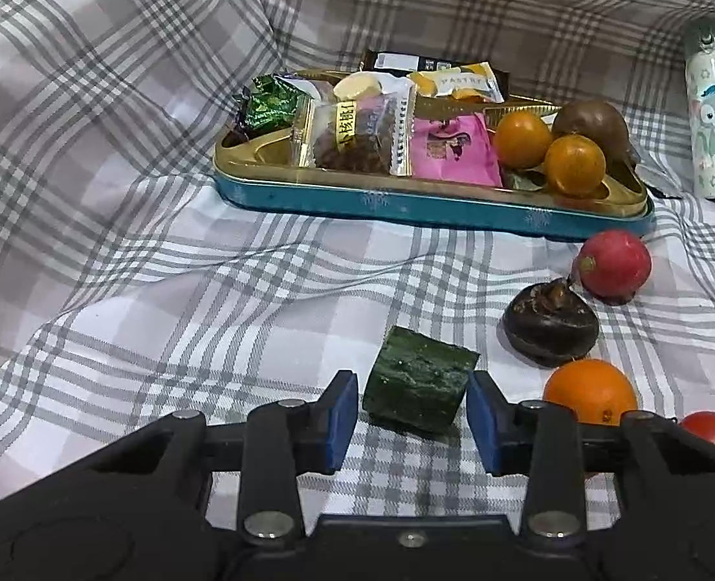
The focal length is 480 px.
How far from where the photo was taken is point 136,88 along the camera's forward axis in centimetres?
28.2

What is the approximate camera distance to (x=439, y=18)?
399mm

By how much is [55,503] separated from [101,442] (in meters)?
0.12

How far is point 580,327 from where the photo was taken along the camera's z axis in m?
0.20

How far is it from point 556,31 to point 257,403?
421 mm

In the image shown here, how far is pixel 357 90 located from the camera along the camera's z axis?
13.72 inches

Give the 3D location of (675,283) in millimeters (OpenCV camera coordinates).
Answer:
(192, -3, 247)

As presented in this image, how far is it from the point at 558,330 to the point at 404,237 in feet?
0.37

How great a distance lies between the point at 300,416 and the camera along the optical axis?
10.8 centimetres

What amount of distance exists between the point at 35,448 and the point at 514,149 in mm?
294

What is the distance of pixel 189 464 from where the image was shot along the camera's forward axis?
0.08m

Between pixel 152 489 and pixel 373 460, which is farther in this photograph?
pixel 373 460

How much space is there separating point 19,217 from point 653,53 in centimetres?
54.0

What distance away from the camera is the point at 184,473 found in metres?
0.08

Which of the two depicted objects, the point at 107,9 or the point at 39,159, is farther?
the point at 107,9

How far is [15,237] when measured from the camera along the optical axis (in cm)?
22.0

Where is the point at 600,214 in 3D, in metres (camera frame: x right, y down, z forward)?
(0.147, -0.046, 0.265)

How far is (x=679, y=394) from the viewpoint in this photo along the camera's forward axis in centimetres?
18.8

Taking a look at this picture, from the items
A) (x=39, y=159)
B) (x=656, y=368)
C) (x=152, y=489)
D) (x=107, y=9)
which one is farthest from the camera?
(x=107, y=9)

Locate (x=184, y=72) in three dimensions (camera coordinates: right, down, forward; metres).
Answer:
(-0.136, -0.163, 0.324)

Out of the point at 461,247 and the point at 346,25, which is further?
the point at 346,25

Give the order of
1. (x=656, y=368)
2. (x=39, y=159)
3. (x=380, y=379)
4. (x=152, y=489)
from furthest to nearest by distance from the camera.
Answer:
1. (x=39, y=159)
2. (x=656, y=368)
3. (x=380, y=379)
4. (x=152, y=489)

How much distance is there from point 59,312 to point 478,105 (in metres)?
0.32
